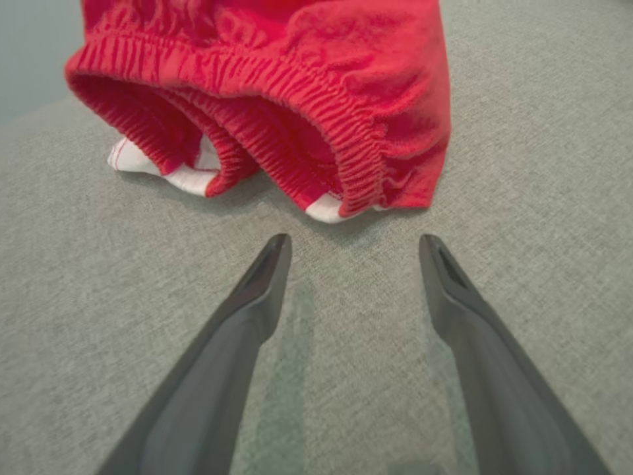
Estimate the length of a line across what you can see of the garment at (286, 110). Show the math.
Physical span ~ 13.6 cm
Endpoints: (93, 110), (449, 110)
Span in pixels = 449 - 93 = 356 px
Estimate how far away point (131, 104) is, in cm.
12.3
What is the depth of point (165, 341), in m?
0.114
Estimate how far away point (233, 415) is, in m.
0.064
